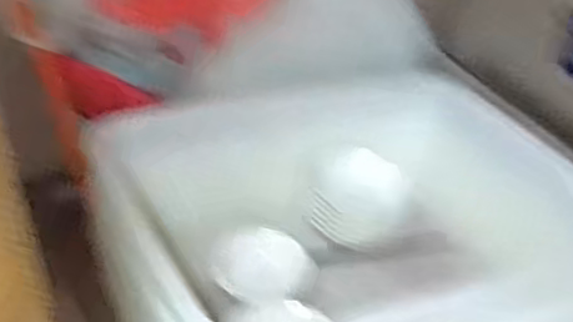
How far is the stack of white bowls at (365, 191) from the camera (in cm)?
102.3
